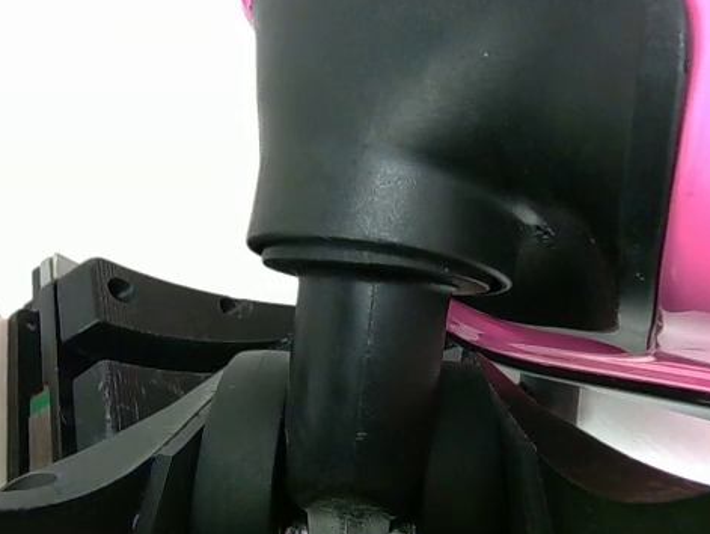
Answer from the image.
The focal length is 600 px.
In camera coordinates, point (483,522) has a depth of 9.0 cm.
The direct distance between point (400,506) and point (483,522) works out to 1.3 cm.
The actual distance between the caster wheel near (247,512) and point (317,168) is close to 5.4 cm.
